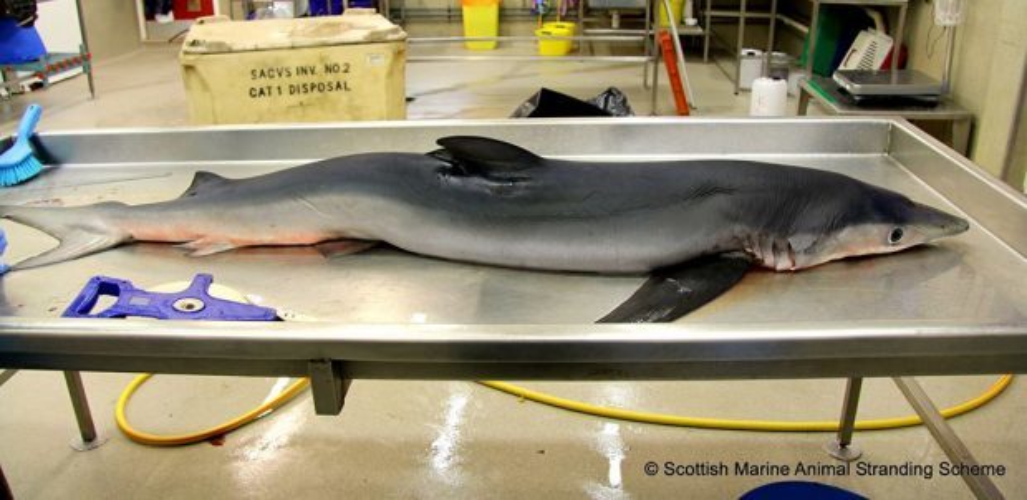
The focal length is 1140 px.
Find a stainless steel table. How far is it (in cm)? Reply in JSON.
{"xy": [910, 113], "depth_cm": 433.2}
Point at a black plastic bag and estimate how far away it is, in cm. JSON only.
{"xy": [555, 106], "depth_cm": 378.4}
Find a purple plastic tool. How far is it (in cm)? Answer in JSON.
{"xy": [163, 303], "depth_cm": 215.8}
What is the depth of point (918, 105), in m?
4.481
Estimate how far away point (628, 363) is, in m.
2.031
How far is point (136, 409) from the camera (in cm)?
327.7
